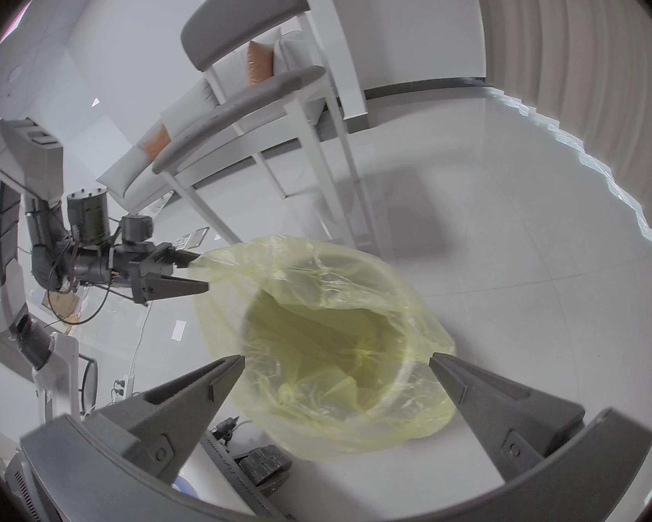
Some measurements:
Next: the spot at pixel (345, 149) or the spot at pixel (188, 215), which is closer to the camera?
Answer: The spot at pixel (345, 149) sits closer.
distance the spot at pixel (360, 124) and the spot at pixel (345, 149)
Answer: I get 21.1 inches.
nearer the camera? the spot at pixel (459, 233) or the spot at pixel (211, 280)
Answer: It looks like the spot at pixel (211, 280) is nearer.
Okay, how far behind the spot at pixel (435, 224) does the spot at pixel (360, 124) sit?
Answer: I'd say 18.9 inches.
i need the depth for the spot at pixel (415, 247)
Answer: It's 19.5 inches away.
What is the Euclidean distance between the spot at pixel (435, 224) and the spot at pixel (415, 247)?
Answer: I get 4.1 inches.
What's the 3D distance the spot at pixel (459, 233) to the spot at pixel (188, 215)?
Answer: Around 61.9 inches, point to point.
